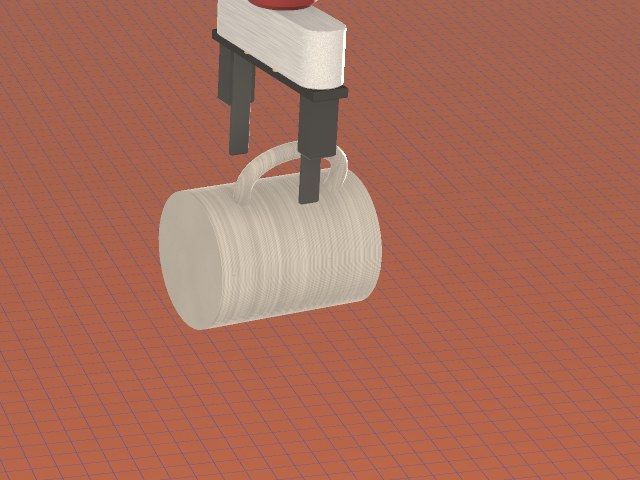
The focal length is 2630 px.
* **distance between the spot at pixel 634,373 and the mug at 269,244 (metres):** 2.45
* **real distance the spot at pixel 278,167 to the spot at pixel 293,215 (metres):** 3.13
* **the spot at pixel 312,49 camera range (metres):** 1.43
